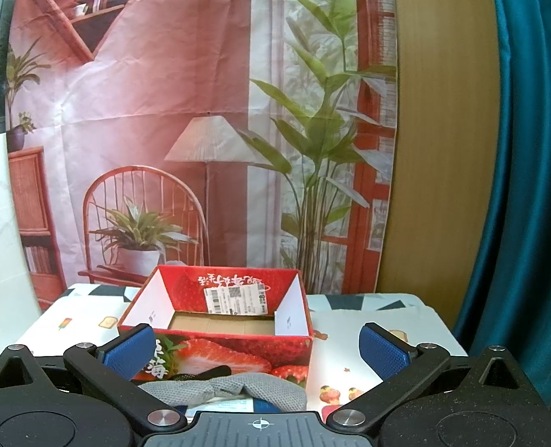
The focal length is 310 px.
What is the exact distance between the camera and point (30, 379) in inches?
2.19

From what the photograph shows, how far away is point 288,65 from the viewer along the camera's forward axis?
751 mm

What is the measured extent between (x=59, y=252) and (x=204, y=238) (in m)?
0.554

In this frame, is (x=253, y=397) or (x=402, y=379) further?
(x=253, y=397)

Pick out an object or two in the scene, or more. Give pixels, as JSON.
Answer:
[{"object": "teal curtain", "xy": [546, 168]}]

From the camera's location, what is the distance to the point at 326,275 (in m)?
0.912

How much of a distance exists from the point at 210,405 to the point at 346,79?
0.789 metres

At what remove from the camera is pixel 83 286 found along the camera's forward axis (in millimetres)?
789

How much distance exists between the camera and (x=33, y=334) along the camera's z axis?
545mm

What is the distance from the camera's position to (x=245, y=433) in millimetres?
50

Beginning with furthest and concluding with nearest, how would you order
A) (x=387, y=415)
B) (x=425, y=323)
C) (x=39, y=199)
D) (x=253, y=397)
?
(x=39, y=199), (x=425, y=323), (x=253, y=397), (x=387, y=415)

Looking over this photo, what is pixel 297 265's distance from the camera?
91.0cm

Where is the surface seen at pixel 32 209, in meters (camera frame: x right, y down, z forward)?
(-0.849, -0.069, 0.870)

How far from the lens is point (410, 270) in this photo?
2.914ft

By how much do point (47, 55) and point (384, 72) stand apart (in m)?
1.026

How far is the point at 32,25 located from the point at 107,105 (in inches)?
20.07

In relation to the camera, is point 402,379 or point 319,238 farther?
point 319,238

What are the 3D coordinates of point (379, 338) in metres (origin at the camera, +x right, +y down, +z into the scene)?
(0.040, 0.043, 0.110)
